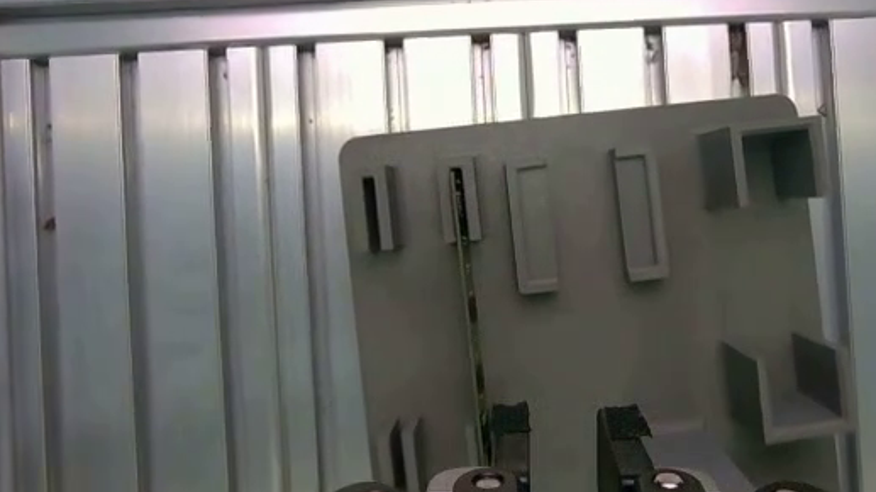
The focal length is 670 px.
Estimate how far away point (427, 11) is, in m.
0.307
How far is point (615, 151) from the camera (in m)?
0.289
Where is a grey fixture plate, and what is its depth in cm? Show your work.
Location: (598, 313)
Endpoints: (361, 367), (819, 319)
Span in the image = sqrt((819 - 361)**2 + (367 - 319)**2) = 461 px
Physical span ~ 20.6 cm
Depth = focal length * physical span / span in the image = 670 * 20.6 / 461 = 29.9 cm
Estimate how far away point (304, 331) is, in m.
0.301
